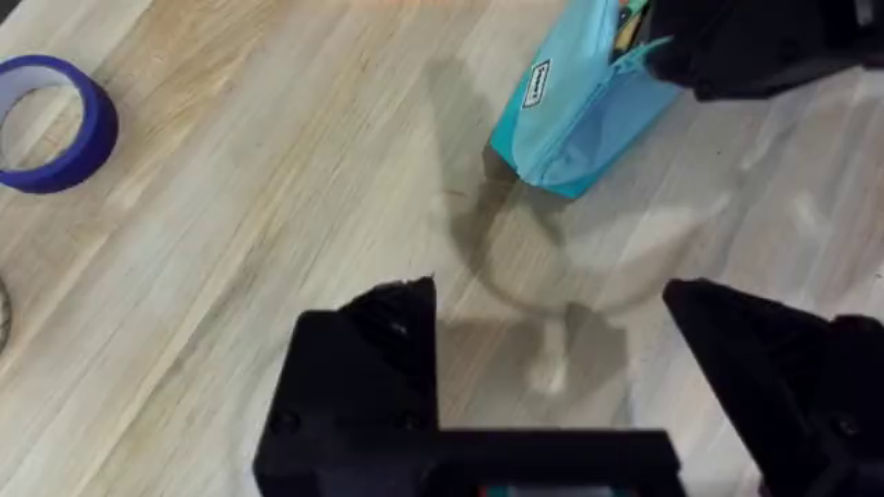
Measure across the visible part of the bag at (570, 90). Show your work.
Actual size ≈ 8.7 cm
Edges: (534, 59), (630, 142)
Size in the image = √((630 − 534)² + (142 − 59)²) = 127 px
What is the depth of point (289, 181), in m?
0.37
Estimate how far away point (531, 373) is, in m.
0.34
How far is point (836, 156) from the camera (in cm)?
37.4
